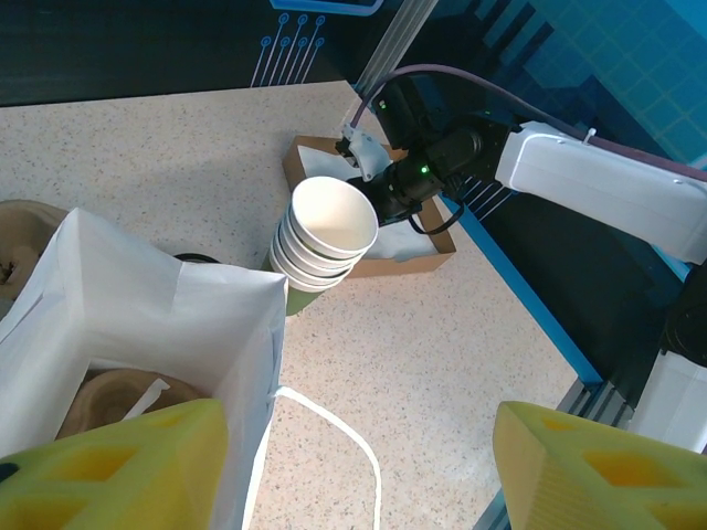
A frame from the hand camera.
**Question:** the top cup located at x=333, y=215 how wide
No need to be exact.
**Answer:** Roughly 9 centimetres

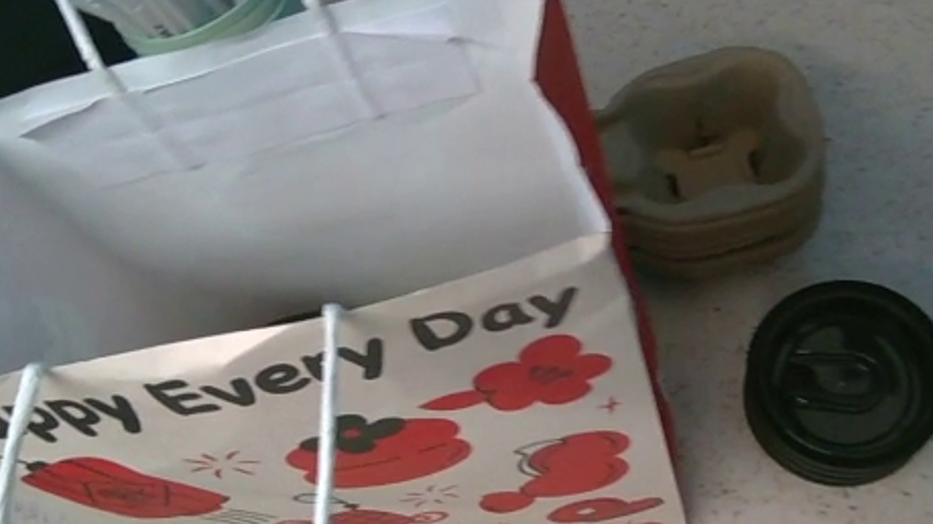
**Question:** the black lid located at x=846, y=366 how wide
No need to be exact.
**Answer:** Roughly 10 centimetres

